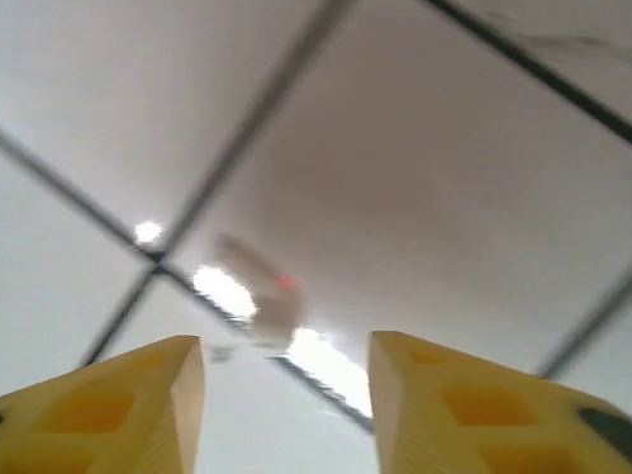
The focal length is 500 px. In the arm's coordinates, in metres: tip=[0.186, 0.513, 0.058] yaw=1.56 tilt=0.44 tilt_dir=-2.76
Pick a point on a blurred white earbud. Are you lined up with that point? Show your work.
Blurred white earbud: at (271, 294)
Where the gripper would land: (312, 292)
Gap right in the image ≈ -0.012 m
Gap up in the image ≈ -0.001 m
Image right, in the arm's axes = (cos(yaw), sin(yaw)) = (cos(1.56), sin(1.56)) = (0.011, 1.000)
Image up, in the arm's axes = (-sin(yaw), cos(yaw)) = (-1.000, 0.011)
Move = gap right × image right + gap up × image up = -0.012 × (0.011, 1.000) + (-0.001) × (-1.000, 0.011) = (0.001, -0.012) m
New position = tip + move = (0.186, 0.513) + (0.001, -0.012) = (0.187, 0.501) m
Length of the move = √(0.001² + (-0.012)²) = 0.012 m
Lined up (within 0.02 m)? 0.012 < 0.02, so yes
